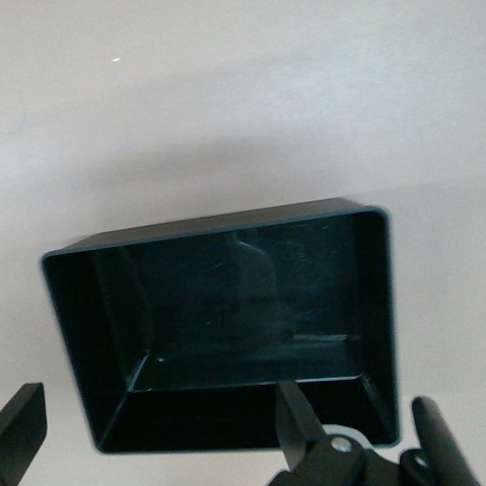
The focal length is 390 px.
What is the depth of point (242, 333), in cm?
45.9
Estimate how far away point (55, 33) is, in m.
0.425
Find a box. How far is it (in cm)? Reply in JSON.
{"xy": [185, 316], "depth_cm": 46.6}
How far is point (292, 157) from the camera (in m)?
0.416
